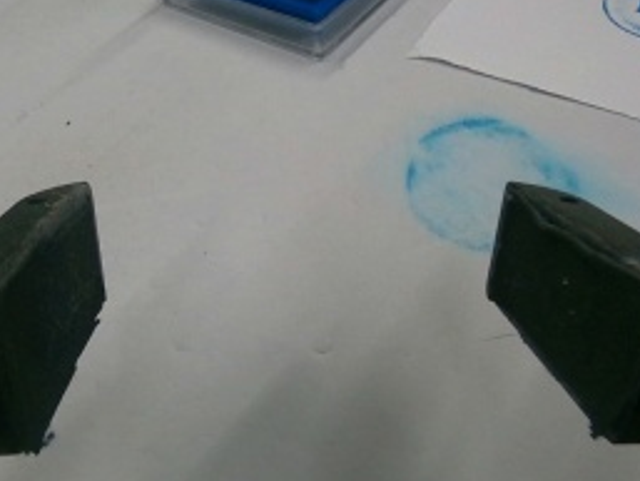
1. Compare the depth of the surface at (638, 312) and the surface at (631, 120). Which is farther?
For the surface at (638, 312) versus the surface at (631, 120), the deeper object is the surface at (631, 120).
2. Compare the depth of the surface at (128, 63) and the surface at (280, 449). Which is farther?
For the surface at (128, 63) versus the surface at (280, 449), the deeper object is the surface at (128, 63).
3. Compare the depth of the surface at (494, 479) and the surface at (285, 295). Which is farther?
For the surface at (494, 479) versus the surface at (285, 295), the deeper object is the surface at (285, 295).
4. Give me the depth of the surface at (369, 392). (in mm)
Relative to the camera, the surface at (369, 392) sits at a depth of 125 mm.
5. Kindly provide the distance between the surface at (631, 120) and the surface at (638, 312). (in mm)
The surface at (631, 120) and the surface at (638, 312) sit about 112 mm from each other.
